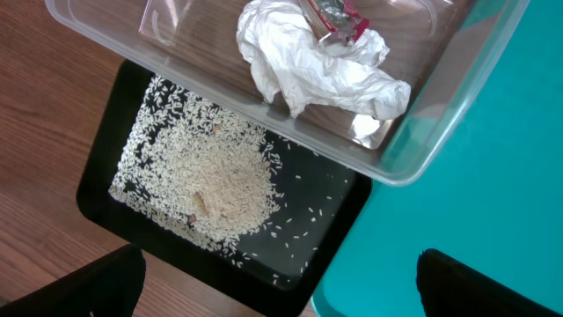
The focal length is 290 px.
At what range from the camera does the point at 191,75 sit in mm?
297

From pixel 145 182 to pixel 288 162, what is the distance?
171 mm

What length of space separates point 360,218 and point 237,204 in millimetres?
134

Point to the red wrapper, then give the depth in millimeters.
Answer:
(339, 15), 234 millimeters

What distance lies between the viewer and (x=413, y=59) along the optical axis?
0.919ft

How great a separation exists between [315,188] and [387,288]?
0.14 meters

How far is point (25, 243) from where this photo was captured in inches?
14.59

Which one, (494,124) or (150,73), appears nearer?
(494,124)

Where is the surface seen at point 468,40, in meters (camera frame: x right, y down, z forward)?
(0.141, -0.090, 0.215)

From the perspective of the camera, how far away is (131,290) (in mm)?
87

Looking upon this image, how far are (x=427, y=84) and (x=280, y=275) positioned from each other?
0.834 feet

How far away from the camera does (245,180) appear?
0.31m

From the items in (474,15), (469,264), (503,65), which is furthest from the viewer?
(469,264)

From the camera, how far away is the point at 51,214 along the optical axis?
1.179 ft

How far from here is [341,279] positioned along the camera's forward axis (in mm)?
318

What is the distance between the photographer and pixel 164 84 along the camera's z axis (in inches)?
12.33

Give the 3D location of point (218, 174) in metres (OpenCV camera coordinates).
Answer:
(-0.072, 0.017, 0.317)

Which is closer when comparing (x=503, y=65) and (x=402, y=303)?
(x=503, y=65)

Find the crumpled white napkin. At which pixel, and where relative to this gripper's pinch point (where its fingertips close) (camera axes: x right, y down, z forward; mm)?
(308,65), offset (22, -113, 146)
